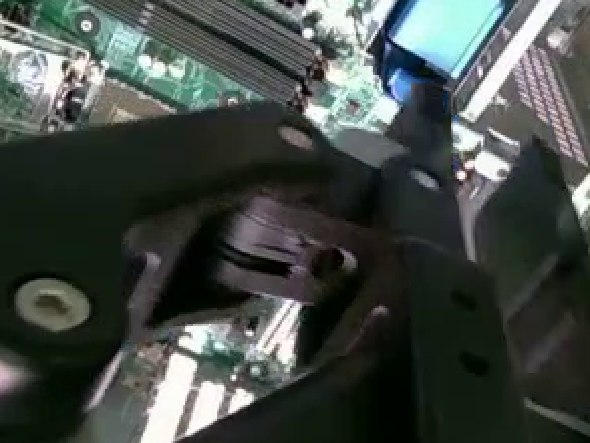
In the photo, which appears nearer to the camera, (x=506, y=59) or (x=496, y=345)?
(x=496, y=345)

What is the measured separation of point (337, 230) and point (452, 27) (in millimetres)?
130

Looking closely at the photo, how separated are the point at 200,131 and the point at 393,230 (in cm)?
2.8

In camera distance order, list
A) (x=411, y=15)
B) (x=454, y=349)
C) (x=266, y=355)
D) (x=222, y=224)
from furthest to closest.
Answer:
1. (x=266, y=355)
2. (x=411, y=15)
3. (x=222, y=224)
4. (x=454, y=349)

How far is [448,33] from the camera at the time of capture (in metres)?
0.220

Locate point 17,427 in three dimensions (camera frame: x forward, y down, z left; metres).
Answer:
(0.072, 0.018, 0.023)

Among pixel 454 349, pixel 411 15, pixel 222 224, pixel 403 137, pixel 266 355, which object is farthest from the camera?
pixel 266 355

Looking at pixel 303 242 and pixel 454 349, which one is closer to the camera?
pixel 454 349

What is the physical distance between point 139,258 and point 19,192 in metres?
0.015

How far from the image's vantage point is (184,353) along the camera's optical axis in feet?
1.609

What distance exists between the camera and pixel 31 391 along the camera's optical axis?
2.74 inches

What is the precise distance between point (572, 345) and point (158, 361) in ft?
1.272

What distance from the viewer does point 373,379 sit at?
0.086 meters

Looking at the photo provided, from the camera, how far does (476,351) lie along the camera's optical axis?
0.084 metres

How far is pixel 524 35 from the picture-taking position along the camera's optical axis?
220 millimetres

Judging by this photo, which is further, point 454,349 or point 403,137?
point 403,137

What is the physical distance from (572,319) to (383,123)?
0.928ft

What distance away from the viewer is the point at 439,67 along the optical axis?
0.737ft

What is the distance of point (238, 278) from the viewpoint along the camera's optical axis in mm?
108

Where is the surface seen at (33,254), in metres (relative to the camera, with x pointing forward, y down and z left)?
(0.076, 0.003, 0.024)

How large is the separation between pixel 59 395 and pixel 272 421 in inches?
0.75

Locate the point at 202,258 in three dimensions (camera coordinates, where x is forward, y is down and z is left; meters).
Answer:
(0.106, 0.005, 0.012)

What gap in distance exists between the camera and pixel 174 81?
0.396 metres
